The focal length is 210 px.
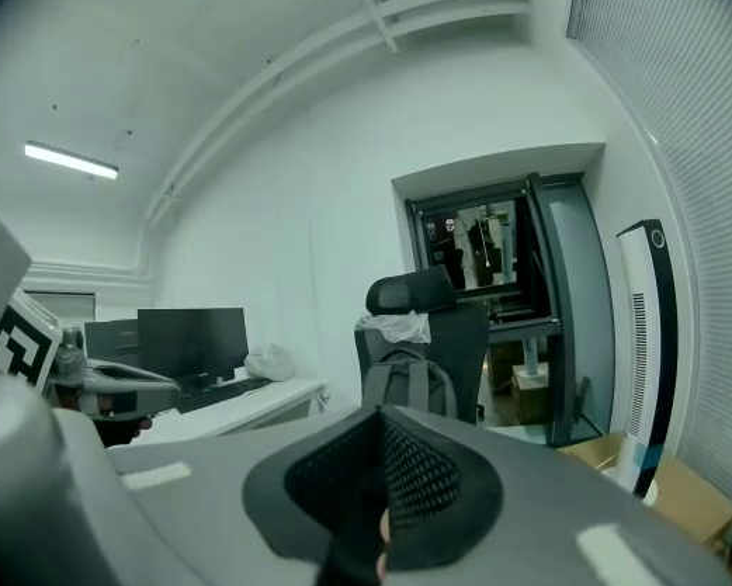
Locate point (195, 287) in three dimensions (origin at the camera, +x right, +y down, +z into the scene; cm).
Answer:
(-182.9, -7.7, 197.8)

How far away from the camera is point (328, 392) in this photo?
1.13 metres

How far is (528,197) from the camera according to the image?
3.020ft

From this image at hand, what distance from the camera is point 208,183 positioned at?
2072 millimetres

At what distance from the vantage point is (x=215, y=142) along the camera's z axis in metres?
1.53

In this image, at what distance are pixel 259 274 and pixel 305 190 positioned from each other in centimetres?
66.7

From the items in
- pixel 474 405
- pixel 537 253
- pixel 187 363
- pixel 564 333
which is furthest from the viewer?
pixel 537 253

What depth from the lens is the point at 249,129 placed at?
171.6 centimetres

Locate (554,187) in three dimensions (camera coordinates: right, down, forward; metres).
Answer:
(1.108, -0.651, 0.930)

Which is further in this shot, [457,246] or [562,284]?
[457,246]

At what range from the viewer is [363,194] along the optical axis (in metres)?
1.09

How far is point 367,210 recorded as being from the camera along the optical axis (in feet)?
3.53

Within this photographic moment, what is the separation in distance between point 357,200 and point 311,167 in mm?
491

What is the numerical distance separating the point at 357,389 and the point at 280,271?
882mm

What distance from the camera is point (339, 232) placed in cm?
114.9

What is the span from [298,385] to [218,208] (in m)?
1.93

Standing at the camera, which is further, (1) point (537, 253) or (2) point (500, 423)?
(2) point (500, 423)

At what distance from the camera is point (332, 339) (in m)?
1.14

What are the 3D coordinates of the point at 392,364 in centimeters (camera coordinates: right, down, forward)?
(8.0, 21.9, 62.3)

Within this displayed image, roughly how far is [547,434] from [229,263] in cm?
271.0

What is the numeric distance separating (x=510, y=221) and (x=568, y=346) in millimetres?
853

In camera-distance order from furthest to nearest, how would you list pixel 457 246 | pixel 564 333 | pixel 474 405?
pixel 457 246 → pixel 564 333 → pixel 474 405

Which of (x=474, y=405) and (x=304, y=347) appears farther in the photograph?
(x=304, y=347)
